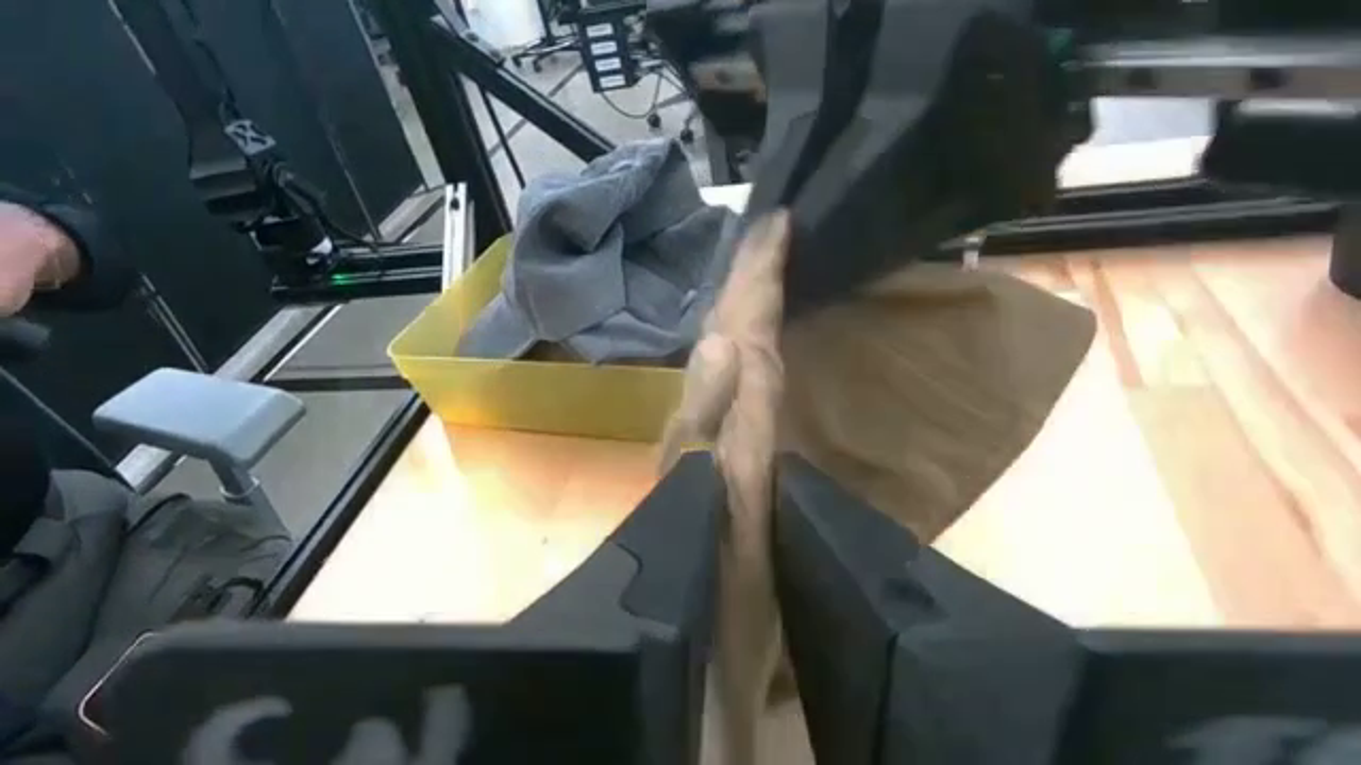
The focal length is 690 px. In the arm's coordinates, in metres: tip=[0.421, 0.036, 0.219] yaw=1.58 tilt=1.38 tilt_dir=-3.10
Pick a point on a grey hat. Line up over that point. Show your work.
Grey hat: pixel (617, 230)
Where the gripper would land: (744, 496)
Offset right in the picture ≈ -0.059 m
Offset up in the picture ≈ 0.320 m
Picture right, in the arm's axes = (cos(yaw), sin(yaw)) = (cos(1.58), sin(1.58)) = (-0.009, 1.000)
Picture up, in the arm's axes = (-sin(yaw), cos(yaw)) = (-1.000, -0.009)
Move = offset right × picture right + offset up × picture up = -0.059 × (-0.009, 1.000) + 0.320 × (-1.000, -0.009) = (-0.319, -0.062) m
Goal = tip + move = (0.421, 0.036) + (-0.319, -0.062) = (0.102, -0.026) m
Length of the move = √((-0.319)² + (-0.062)²) = 0.325 m
Lined up before moving (within 0.02 m)? 0.325 ≥ 0.02, so no
